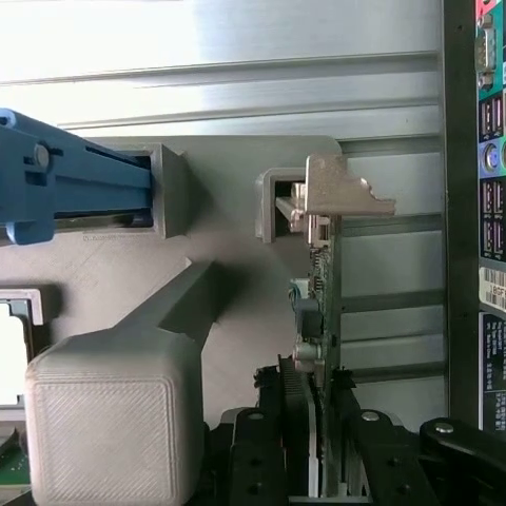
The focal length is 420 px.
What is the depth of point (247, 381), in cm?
21.7
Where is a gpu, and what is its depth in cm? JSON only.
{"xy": [324, 273], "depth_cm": 14.0}
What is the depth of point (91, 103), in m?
0.199
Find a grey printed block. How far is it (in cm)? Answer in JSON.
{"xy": [112, 422], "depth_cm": 7.0}
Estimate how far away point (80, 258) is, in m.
0.208
